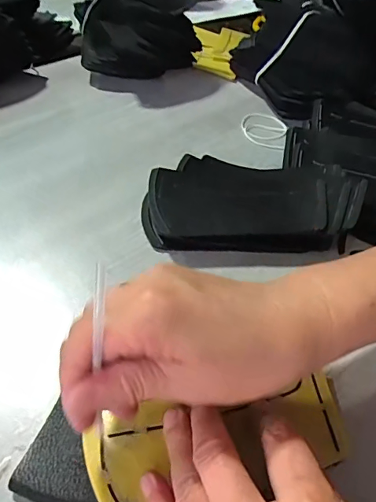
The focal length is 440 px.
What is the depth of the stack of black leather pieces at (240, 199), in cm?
37.4
